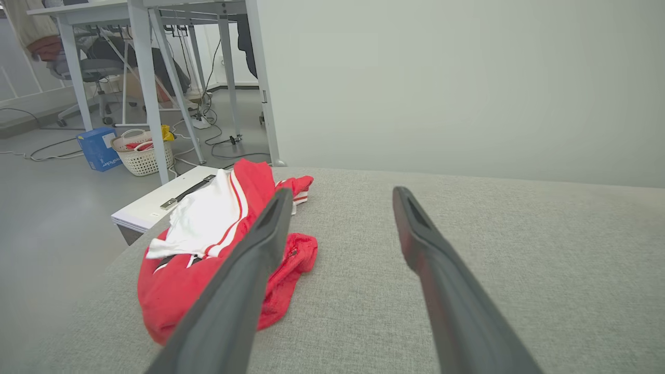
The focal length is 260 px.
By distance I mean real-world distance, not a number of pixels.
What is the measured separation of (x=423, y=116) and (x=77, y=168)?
6.119 feet

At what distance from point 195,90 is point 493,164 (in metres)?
2.704

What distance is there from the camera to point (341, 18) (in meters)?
0.552

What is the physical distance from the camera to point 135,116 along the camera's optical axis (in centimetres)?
210.0

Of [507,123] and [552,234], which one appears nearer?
[552,234]

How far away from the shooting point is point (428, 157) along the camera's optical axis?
66.6 centimetres

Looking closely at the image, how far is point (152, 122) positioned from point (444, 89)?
1.017 m

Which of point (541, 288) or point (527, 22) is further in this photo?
point (527, 22)

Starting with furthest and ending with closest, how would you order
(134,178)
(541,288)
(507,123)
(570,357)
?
(134,178) → (507,123) → (541,288) → (570,357)

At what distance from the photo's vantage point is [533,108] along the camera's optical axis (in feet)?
1.819

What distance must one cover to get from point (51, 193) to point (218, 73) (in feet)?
6.612

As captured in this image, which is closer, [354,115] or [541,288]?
[541,288]

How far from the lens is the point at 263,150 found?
1521 millimetres

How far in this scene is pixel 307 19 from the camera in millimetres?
568

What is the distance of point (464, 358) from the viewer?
5.0cm

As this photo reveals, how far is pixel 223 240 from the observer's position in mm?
241

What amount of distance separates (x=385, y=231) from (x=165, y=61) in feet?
4.375

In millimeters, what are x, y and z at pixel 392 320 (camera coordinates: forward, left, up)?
(223, -53, -126)

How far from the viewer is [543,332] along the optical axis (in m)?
0.205

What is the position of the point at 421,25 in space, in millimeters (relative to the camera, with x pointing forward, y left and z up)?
(525, -185, 323)

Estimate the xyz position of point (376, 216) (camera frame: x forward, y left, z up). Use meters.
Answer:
(0.342, -0.059, -0.051)

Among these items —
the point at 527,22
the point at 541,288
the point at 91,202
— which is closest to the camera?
the point at 541,288

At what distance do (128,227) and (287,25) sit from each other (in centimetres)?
69.0
